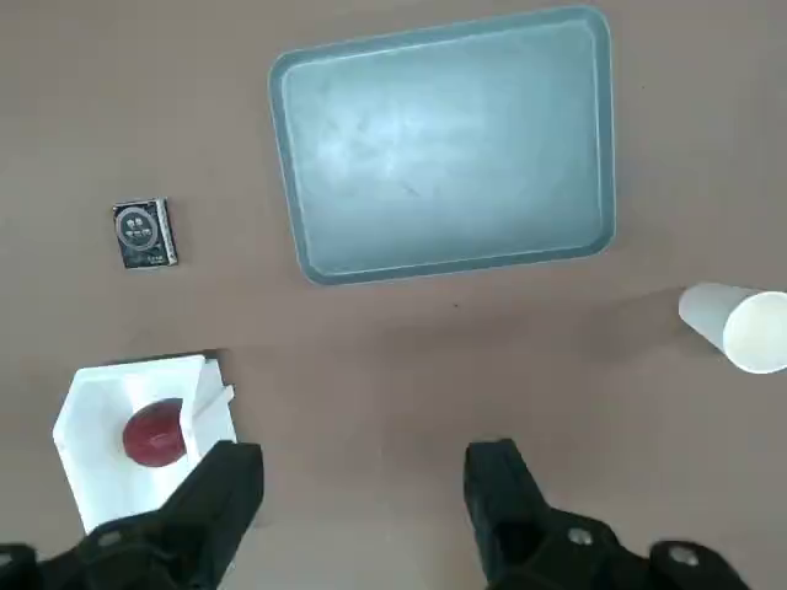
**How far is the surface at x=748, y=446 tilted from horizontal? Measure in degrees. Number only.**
0

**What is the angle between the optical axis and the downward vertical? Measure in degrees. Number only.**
14

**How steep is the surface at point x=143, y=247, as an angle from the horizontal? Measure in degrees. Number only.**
6

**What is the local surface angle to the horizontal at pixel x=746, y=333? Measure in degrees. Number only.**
10

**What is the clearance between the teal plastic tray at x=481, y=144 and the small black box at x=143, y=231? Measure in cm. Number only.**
13.5

